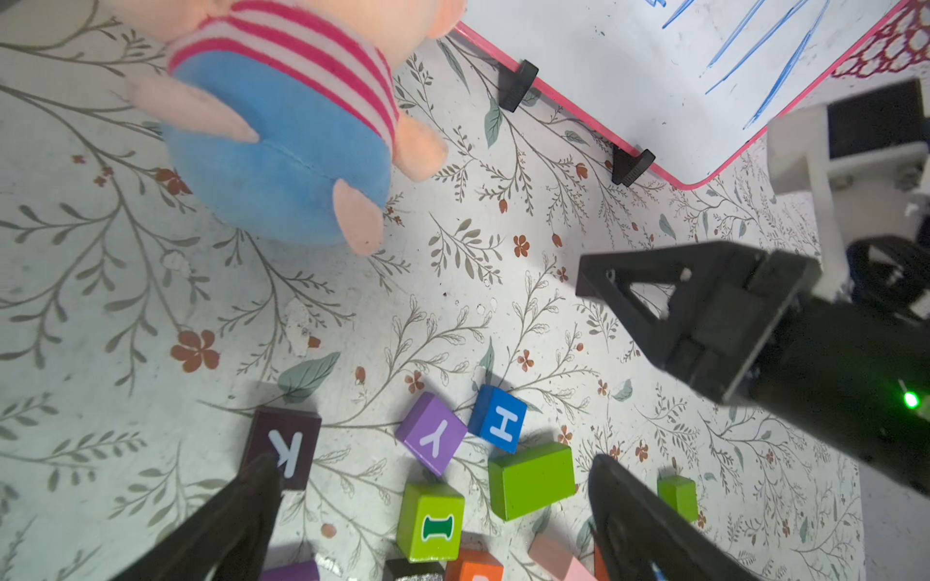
**Scanning sideways across the image, starting from which edge, right or left, would the whiteboard located at (683, 73) turn up later?**
left

**Would the NumPy slice img[:, :img.shape[1] // 2] include the striped shirt located at (269, 31)?**
yes

